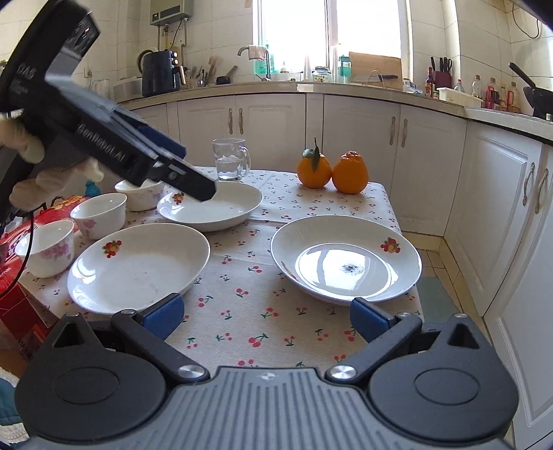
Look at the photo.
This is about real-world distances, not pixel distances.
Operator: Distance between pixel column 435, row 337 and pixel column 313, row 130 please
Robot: I get 49.8 in.
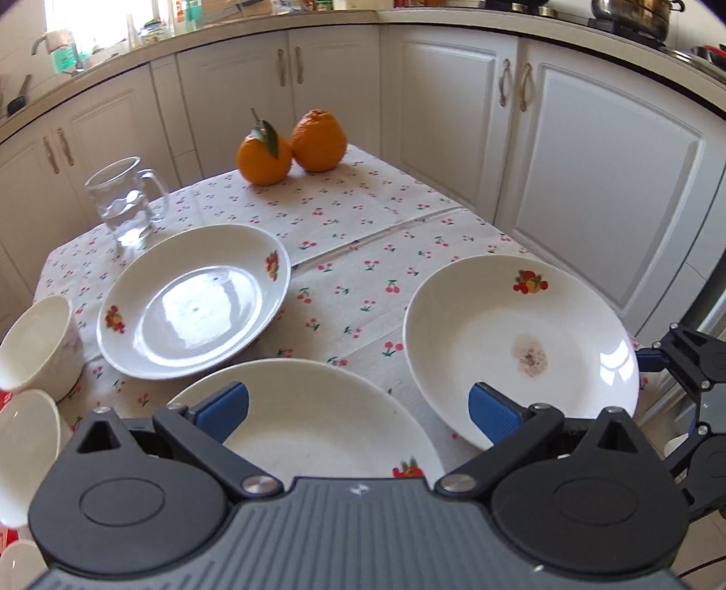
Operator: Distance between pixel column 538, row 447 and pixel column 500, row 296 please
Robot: I get 8.7 in.
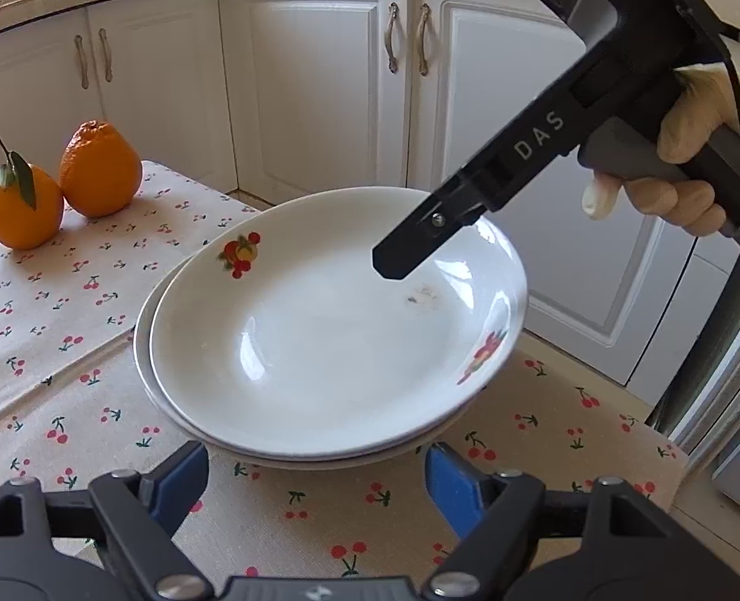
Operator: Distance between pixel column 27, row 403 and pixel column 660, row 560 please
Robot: I get 11.5 in.
